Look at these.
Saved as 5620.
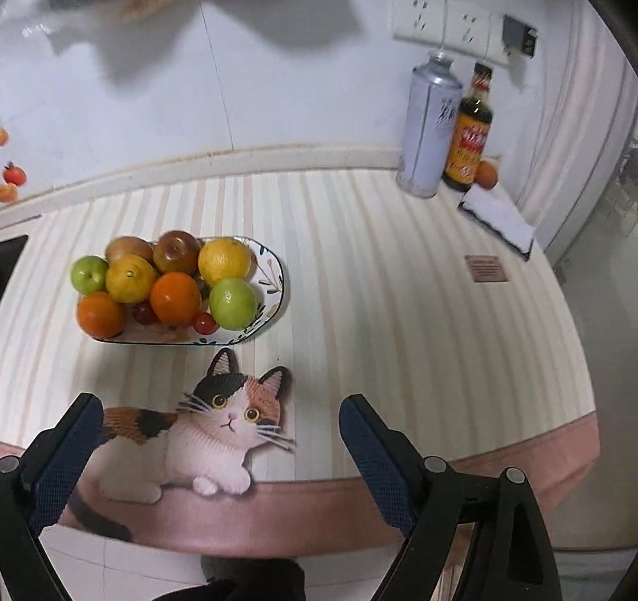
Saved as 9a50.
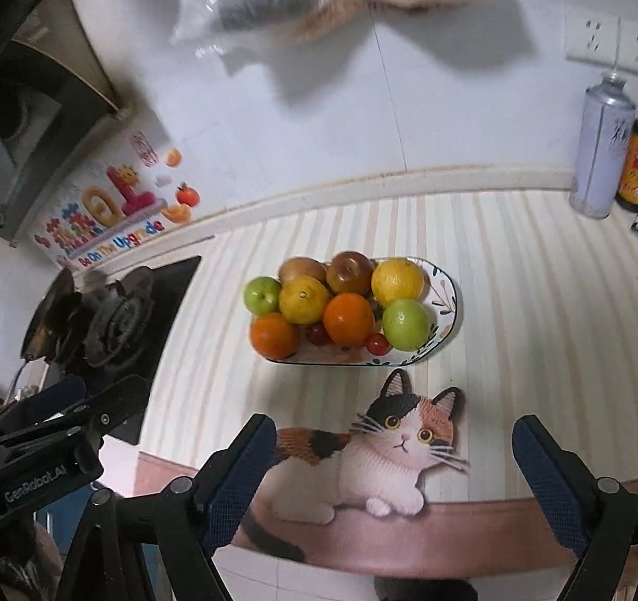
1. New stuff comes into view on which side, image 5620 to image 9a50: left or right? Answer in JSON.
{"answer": "left"}
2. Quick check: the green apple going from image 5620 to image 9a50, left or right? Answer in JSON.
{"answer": "right"}
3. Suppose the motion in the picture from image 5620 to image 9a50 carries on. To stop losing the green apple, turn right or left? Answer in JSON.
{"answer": "right"}
